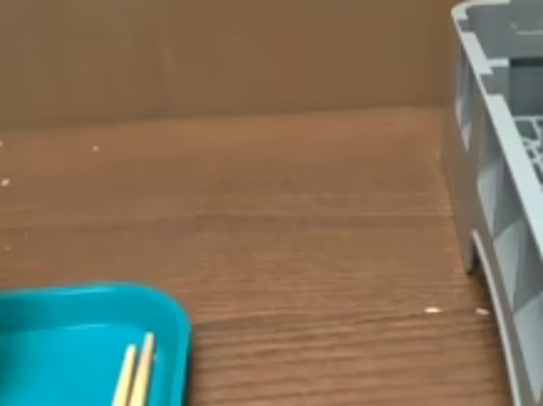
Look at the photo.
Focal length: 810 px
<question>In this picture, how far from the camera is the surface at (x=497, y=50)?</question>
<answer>51.5cm.</answer>
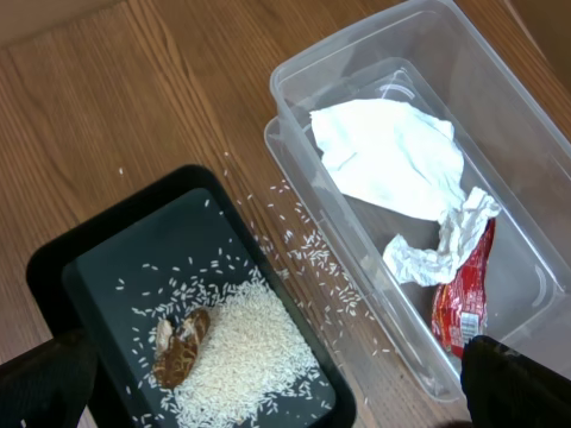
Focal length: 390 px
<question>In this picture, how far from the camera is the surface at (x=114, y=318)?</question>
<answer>36.0cm.</answer>
